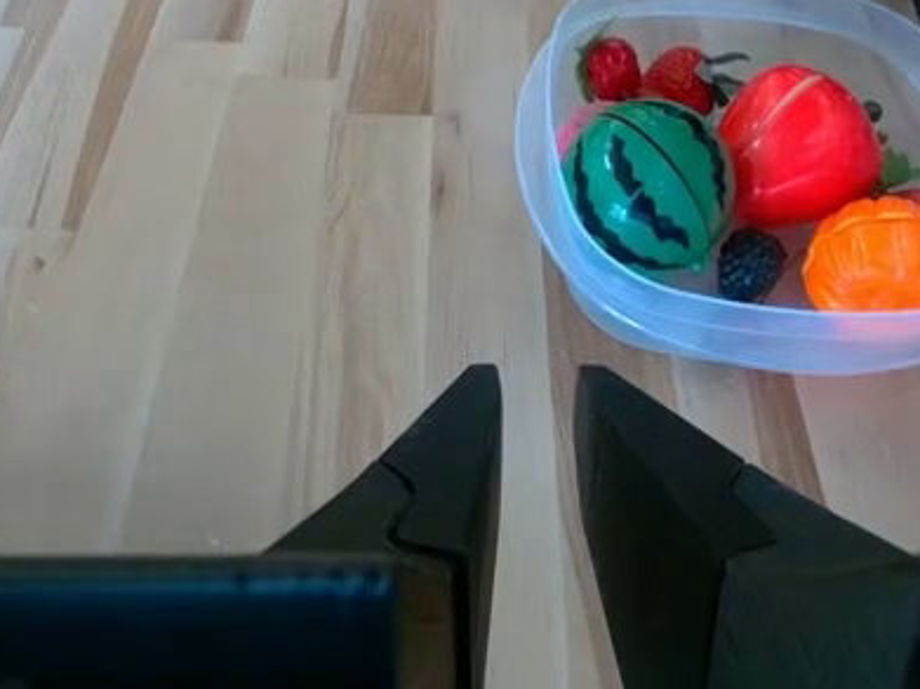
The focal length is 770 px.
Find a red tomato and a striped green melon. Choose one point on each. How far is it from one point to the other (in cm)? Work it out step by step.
Red tomato: at (796, 125), depth: about 25.6 cm
Striped green melon: at (645, 163), depth: about 23.4 cm
Difference in the image plane: about 5.8 cm
Depth difference = 25.6 - 23.4 = 2.2 cm
Straight-line distance = sqrt(difference in the image plane^2 + depth difference^2) = sqrt(5.8^2 + 2.2^2) = 6.2 cm
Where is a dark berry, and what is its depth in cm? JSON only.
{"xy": [754, 255], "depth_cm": 26.5}
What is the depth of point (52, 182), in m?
0.302
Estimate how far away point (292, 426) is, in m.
0.251
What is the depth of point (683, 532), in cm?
6.5
